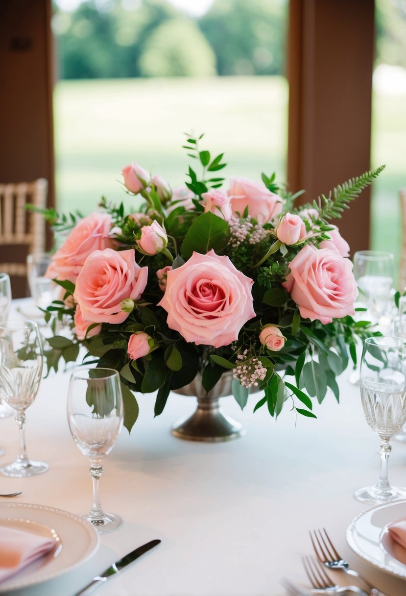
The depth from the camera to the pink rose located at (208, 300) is 133 centimeters.
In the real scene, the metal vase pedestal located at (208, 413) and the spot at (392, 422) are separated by 33 centimeters, point to point.
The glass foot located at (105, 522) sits 127 centimeters from the camera.
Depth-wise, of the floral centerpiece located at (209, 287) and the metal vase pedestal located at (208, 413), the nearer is the floral centerpiece.
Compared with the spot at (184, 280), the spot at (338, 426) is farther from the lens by 26 centimeters.
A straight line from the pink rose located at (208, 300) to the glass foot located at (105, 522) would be 30 centimeters long.
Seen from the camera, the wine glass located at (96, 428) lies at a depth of 123 centimeters.
